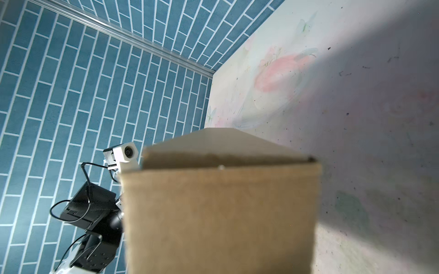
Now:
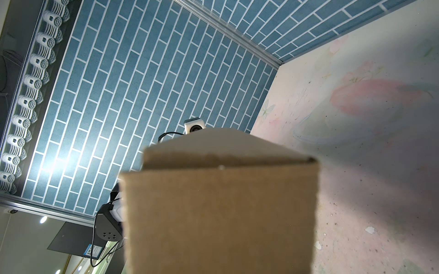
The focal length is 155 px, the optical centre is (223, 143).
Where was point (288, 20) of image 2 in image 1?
[206, 30]
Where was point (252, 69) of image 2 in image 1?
[189, 82]
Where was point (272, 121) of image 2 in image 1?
[217, 123]
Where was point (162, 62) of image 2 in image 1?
[84, 89]
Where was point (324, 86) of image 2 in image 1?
[248, 77]
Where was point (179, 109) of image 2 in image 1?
[117, 136]
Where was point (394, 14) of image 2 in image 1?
[278, 9]
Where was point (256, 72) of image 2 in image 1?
[194, 84]
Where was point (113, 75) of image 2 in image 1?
[15, 114]
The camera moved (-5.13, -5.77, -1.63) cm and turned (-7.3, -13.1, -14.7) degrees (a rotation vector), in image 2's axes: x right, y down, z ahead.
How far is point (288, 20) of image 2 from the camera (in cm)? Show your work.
Same point in image 1: (206, 30)
Lens distortion: small, but non-square pixels can throw off triangulation
Estimated depth ≈ 52.9 cm
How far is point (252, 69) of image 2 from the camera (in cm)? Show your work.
Same point in image 1: (189, 82)
Lens distortion: small, but non-square pixels can throw off triangulation
Estimated depth ≈ 78.1 cm
